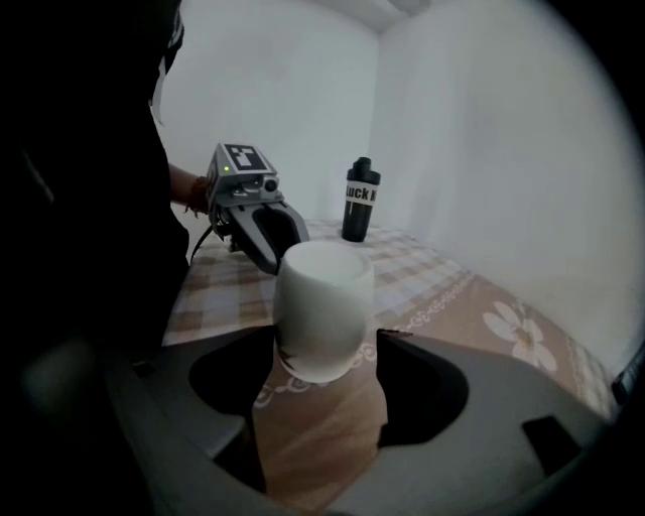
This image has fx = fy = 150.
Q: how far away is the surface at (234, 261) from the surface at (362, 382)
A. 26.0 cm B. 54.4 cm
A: A.
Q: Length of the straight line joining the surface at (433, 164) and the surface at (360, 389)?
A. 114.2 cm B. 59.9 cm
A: B.
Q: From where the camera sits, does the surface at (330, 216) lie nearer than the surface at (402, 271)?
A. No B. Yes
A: A.
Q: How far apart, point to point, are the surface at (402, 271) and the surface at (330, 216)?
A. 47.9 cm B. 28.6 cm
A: A.
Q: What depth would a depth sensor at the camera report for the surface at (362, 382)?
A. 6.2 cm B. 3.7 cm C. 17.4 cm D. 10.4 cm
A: D.
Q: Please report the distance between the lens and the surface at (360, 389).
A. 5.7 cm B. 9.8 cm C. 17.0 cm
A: B.
